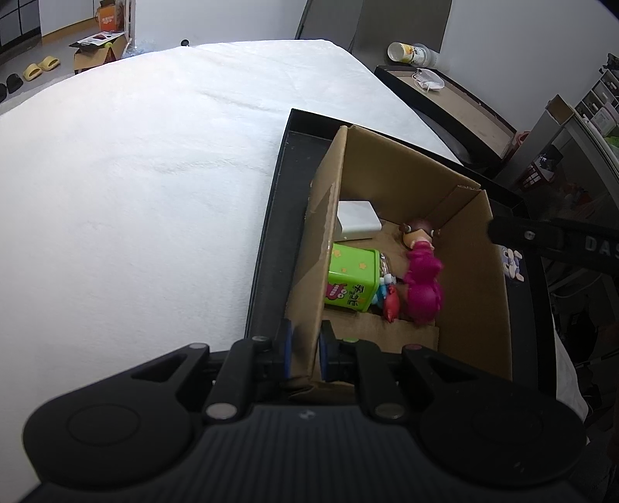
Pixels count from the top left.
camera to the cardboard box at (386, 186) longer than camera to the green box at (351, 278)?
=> yes
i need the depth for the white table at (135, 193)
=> 247 millimeters
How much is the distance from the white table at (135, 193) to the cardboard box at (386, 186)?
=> 247 millimeters
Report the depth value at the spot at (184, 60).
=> 376 millimeters
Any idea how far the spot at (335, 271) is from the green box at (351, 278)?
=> 14 millimeters
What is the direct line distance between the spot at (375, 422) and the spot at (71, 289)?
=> 256 millimeters
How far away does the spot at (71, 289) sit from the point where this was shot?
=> 188 millimeters
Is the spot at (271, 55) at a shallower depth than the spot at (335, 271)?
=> no
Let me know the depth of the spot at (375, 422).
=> 57 millimeters
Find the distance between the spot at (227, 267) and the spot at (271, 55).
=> 440 millimeters
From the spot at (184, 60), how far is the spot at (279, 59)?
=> 175 millimeters
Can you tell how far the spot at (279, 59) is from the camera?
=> 441 millimeters
